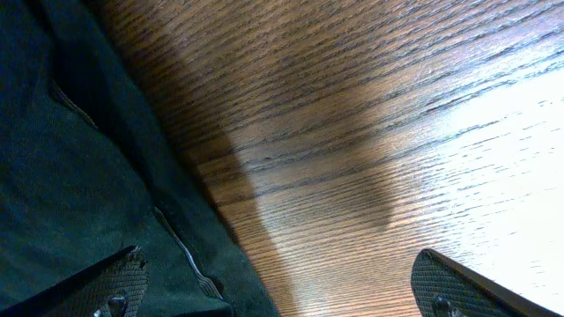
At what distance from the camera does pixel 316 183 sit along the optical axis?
0.350ft

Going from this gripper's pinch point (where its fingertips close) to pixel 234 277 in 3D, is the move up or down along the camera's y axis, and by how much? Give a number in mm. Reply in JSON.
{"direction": "down", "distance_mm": 23}

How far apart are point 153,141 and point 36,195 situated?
0.07 meters

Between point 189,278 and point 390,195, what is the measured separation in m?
0.10

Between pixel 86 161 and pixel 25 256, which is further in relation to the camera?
pixel 25 256

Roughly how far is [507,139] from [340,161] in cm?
5.1

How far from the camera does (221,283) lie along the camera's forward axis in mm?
141

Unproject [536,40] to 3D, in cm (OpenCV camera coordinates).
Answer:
(6.8, -3.1, 7.5)

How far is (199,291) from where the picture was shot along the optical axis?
0.15 meters

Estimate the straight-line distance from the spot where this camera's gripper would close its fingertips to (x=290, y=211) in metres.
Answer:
0.02

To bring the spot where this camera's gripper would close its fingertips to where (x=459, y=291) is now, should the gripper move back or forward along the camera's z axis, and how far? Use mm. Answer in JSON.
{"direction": "back", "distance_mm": 22}

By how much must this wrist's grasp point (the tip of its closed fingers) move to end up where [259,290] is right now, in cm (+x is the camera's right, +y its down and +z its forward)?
(-0.9, 3.0, 4.3)

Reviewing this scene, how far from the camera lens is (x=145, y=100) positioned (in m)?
0.10

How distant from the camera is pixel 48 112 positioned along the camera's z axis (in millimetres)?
108

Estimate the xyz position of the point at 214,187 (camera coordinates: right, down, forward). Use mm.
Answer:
(-26, 12, 116)

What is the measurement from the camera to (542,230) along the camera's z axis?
9.9 centimetres

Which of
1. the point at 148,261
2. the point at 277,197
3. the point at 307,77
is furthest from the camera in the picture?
the point at 148,261

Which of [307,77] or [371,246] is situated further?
[371,246]

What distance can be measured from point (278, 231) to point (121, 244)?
7.9 centimetres

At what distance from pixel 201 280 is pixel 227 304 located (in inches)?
0.77

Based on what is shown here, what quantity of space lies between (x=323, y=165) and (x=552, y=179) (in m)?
0.07

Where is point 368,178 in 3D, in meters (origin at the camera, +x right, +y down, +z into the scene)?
(0.032, 0.007, 0.102)

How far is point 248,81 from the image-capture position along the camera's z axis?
0.09 m

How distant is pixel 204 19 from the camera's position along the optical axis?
8.8 centimetres

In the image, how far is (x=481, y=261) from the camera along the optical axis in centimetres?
10.9

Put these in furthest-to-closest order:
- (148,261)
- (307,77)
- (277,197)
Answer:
(148,261)
(277,197)
(307,77)
